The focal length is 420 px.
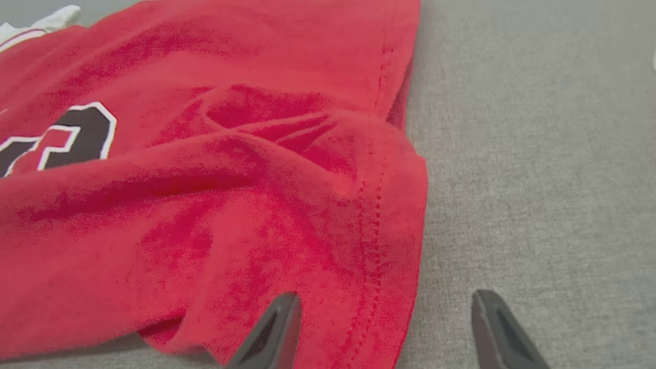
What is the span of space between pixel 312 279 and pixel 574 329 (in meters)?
0.08

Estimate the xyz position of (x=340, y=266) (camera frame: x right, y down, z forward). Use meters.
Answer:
(0.004, 0.024, 0.126)

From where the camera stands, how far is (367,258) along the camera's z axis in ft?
0.39

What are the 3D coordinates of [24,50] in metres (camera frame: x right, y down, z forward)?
(-0.195, -0.084, 0.313)

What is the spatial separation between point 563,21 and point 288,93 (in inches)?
5.86

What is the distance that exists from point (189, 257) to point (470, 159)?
0.357ft

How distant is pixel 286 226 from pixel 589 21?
0.20 meters

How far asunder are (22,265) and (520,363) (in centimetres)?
16.6

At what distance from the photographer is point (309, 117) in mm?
146

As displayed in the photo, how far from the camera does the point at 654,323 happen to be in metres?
0.11

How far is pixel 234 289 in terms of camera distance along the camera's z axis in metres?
0.13

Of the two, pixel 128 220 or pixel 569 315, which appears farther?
pixel 128 220

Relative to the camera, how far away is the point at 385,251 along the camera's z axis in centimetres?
11.7

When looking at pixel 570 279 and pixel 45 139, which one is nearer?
pixel 570 279

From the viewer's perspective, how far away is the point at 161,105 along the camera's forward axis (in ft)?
0.67

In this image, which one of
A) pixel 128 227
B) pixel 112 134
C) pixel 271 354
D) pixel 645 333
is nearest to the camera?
pixel 271 354

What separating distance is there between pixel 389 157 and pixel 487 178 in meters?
0.06

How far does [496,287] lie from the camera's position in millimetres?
126

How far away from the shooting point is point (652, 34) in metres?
0.20

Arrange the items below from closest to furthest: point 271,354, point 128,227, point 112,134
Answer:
1. point 271,354
2. point 128,227
3. point 112,134

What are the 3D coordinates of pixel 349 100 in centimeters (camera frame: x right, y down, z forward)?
(1.0, -3.5, 19.3)

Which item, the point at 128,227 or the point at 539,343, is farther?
the point at 128,227

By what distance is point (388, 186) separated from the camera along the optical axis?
0.12 meters
